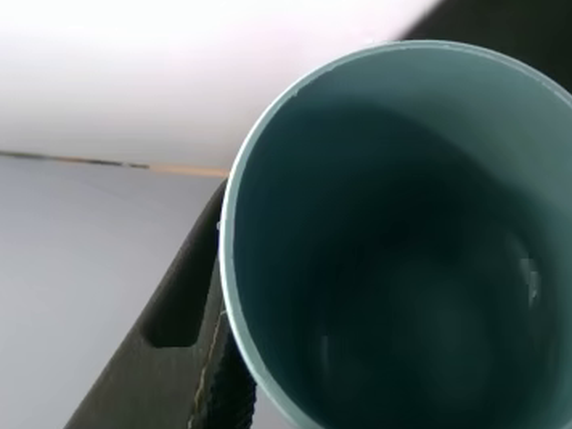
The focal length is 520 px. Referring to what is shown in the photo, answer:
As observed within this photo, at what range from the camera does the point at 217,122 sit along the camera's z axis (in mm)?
460

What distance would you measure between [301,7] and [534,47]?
0.510ft

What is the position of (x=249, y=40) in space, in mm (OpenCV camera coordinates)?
(-24, -124, 378)

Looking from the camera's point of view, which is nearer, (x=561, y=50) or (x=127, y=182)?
(x=561, y=50)

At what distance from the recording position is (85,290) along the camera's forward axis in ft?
1.433

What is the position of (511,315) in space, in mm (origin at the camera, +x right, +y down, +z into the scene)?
(54, 24, 118)

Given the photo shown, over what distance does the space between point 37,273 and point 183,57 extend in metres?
0.205

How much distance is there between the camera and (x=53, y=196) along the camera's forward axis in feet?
1.558

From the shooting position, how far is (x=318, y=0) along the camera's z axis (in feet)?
1.137

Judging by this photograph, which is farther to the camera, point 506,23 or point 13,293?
point 13,293

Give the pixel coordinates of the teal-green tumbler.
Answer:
(441, 272)

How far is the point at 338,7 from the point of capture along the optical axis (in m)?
0.354

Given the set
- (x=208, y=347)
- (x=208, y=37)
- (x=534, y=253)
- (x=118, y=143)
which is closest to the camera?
(x=208, y=347)

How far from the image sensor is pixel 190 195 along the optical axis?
0.498m

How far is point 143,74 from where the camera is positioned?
40.6 cm

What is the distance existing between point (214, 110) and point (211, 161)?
76 mm

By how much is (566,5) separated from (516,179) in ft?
0.750

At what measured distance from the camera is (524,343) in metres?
0.112
